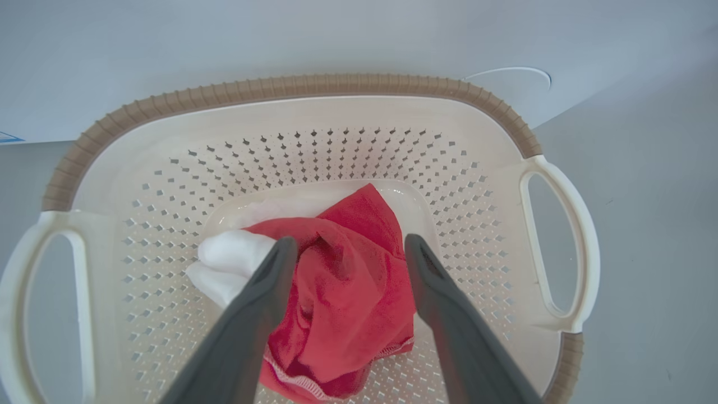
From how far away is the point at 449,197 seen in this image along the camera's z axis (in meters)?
0.219

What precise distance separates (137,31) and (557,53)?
0.257m

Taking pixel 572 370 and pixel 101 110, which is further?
pixel 101 110

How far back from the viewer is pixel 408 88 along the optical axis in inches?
6.98

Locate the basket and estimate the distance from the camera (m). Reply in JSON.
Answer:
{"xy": [303, 85], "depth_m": 0.170}

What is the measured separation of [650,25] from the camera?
16.0 cm

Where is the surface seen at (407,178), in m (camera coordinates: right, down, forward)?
(0.046, -0.015, 0.255)

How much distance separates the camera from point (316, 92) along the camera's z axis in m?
0.174

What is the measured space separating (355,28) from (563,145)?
38.2 cm

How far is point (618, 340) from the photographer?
357 millimetres

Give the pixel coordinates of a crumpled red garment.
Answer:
(347, 303)

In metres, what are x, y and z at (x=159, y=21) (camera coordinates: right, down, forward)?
(-0.096, -0.084, 0.127)

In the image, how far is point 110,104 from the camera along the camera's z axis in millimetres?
192

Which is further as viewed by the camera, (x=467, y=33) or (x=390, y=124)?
(x=390, y=124)

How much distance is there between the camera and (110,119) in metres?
0.145

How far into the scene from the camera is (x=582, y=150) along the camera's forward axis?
39.2 cm

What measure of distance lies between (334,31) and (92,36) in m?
0.122

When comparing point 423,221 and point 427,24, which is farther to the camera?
point 423,221

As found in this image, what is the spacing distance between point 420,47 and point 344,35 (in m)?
0.050
